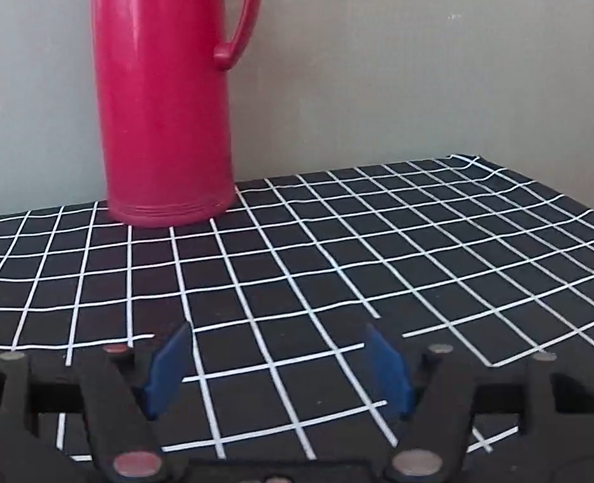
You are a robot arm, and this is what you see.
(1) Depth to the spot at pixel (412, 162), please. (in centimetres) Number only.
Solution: 63.0
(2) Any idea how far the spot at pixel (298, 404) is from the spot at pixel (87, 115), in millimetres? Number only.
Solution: 423
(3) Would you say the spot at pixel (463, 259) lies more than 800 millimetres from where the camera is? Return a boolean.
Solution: False
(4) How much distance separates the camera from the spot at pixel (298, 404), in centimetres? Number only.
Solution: 24.1
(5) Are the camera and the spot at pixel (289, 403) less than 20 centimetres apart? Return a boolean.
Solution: False
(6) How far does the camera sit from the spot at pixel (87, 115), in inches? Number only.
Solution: 19.6
